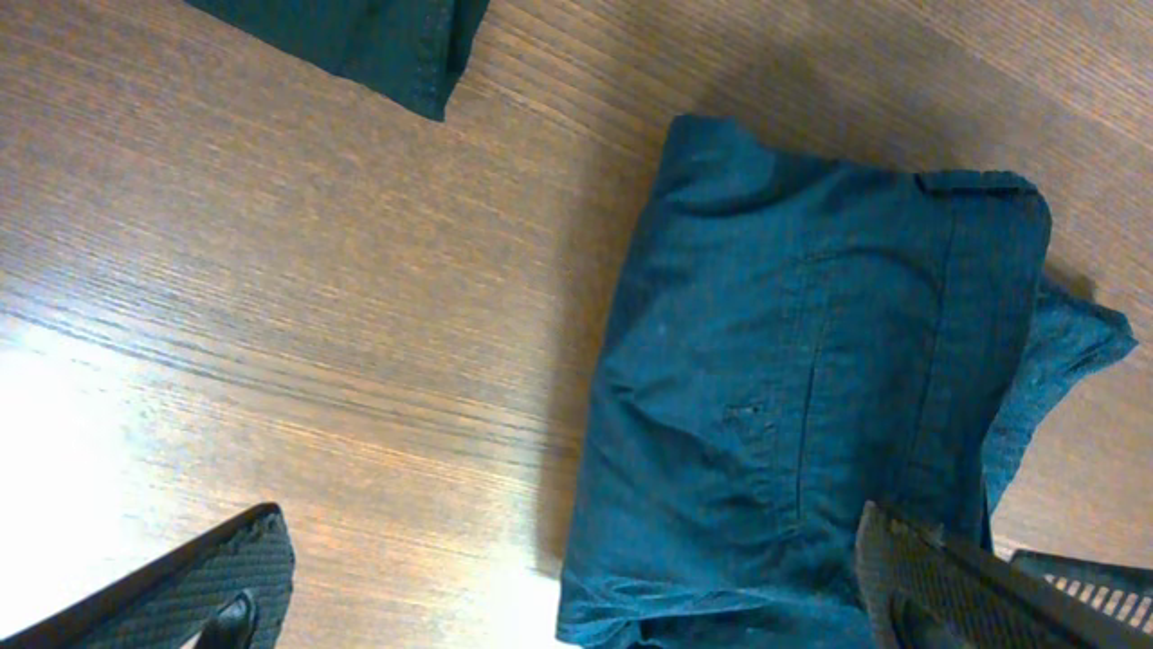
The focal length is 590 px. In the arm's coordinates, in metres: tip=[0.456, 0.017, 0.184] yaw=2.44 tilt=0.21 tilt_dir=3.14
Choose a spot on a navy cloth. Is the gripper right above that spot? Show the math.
Navy cloth: pixel (818, 343)
Going straight down, the gripper lands at: (511, 268)
Offset right in the image ≈ 0.131 m
Offset up in the image ≈ -0.025 m
Image right, in the arm's axes = (cos(yaw), sin(yaw)) = (cos(2.44), sin(2.44)) = (-0.764, 0.645)
Image up, in the arm's axes = (-sin(yaw), cos(yaw)) = (-0.645, -0.764)
Move = offset right * image right + offset up * image up = 0.131 * (-0.764, 0.645) + (-0.025) * (-0.645, -0.764) = (-0.084, 0.104) m
New position = tip + move = (0.456, 0.017) + (-0.084, 0.104) = (0.372, 0.121) m
Length of the move = sqrt((-0.084)^2 + 0.104^2) = 0.134 m
Lined up (within 0.02 m)? 0.134 >= 0.02, so no
